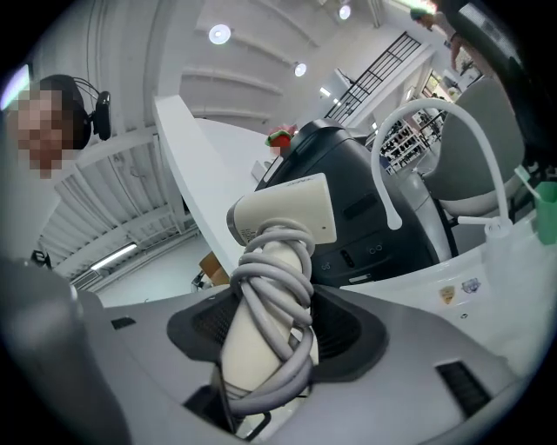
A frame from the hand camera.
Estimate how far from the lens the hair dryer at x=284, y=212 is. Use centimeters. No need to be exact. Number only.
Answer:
11
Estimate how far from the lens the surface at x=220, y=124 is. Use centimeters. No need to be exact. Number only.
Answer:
242
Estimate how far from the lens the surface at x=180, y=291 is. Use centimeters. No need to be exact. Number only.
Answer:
275
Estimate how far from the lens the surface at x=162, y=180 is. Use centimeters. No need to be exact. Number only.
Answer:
156
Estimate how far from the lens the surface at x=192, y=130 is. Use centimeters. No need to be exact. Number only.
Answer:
66
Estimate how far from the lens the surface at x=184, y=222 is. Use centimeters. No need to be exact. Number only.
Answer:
312
